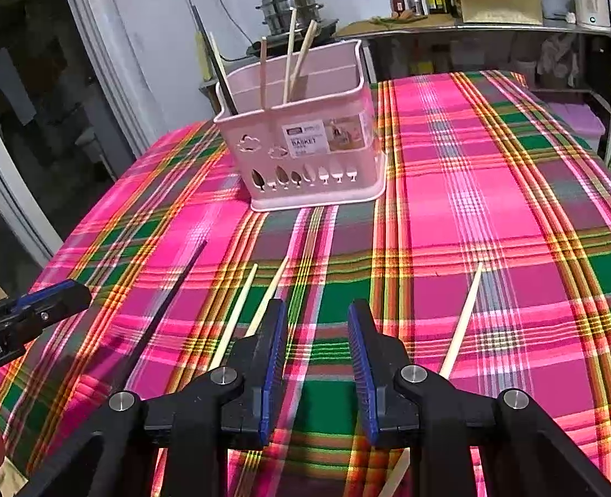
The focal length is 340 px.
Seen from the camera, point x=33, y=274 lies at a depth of 89.1 cm.
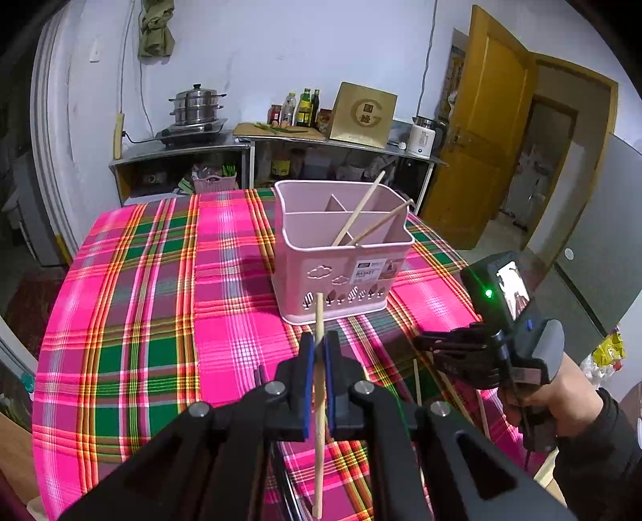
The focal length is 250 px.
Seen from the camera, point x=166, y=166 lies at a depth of 104.8 cm.
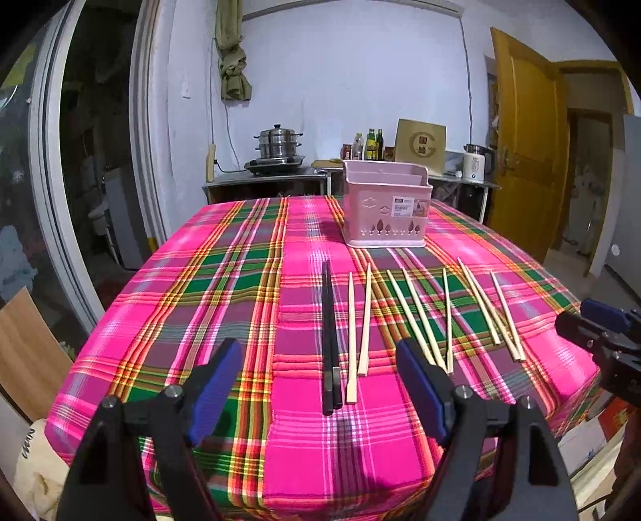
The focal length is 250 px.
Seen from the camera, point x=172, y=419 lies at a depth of 5.5 cm.
